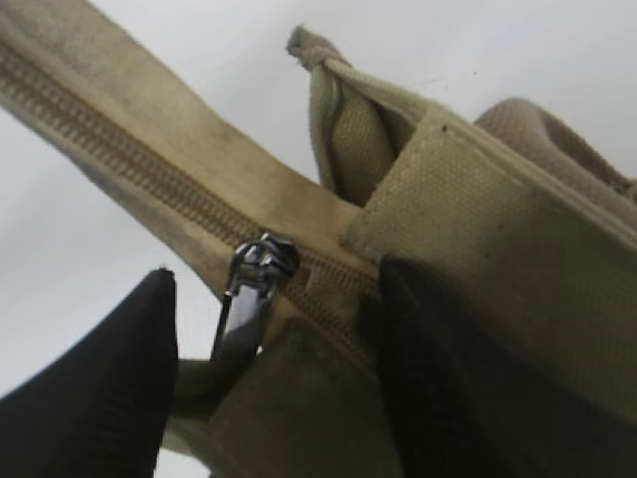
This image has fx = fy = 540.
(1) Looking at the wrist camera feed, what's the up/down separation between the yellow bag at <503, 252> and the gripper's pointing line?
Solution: Up 1.7 centimeters
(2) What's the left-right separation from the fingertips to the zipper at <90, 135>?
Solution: Left 3.4 centimeters
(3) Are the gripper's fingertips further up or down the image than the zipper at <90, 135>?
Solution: Down
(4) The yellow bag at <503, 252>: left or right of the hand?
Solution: Right
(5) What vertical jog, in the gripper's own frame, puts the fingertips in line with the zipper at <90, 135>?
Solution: Up 4.2 centimeters
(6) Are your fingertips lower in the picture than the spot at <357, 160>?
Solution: Yes
